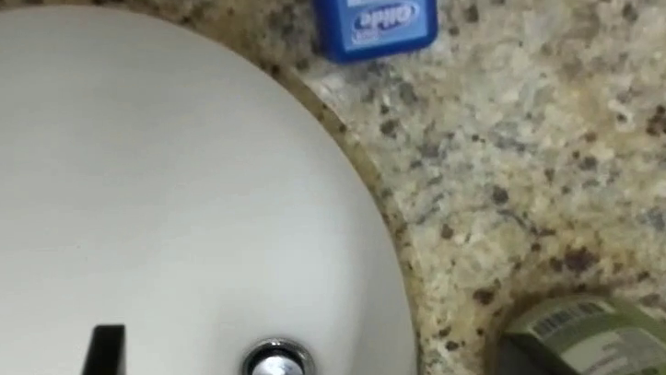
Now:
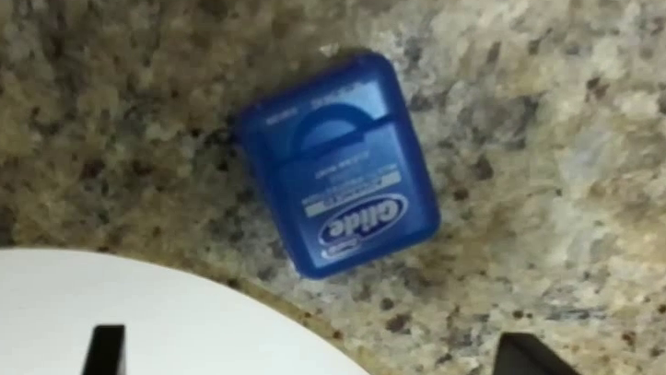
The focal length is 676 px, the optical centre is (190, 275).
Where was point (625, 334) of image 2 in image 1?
[547, 171]
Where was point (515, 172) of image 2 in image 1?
[493, 22]
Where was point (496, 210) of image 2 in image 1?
[475, 49]
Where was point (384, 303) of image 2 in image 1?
[382, 108]
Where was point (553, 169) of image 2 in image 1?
[520, 25]
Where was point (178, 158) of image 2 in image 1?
out of view
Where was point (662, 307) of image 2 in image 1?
[576, 153]
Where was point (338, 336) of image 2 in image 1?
[343, 129]
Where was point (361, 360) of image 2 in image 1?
[355, 157]
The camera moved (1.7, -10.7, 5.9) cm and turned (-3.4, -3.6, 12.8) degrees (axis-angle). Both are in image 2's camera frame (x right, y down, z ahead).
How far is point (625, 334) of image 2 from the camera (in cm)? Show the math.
Same point in image 1: (547, 171)
Lens distortion: small
Without the rotation = (547, 171) rotated by (3.4, 3.6, -12.8) degrees = (570, 40)
Parallax in y = 40 − 334 = -294 px
Pixels from centre = 40 − 275 = -235 px
Depth = (focal length × move down − pixels from centre × move ahead) ÷ parallax = (676 × (-10.7) − (-235) × 5.9) ÷ (-294) = (-7233.2 − (-1386.5)) ÷ (-294) = -5846.7 ÷ (-294) = 19.9 cm
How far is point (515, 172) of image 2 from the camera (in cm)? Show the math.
Same point in image 1: (493, 22)
Lens distortion: small
Without the rotation = (493, 22) rotated by (3.4, 3.6, -12.8) degrees = (482, -103)
Parallax in y = -103 − 172 = -275 px
Pixels from centre = -103 − 275 = -378 px
Depth = (focal length × move down − pixels from centre × move ahead) ÷ parallax = (676 × (-10.7) − (-378) × 5.9) ÷ (-275) = (-7233.2 − (-2230.2)) ÷ (-275) = -5003 ÷ (-275) = 18.2 cm
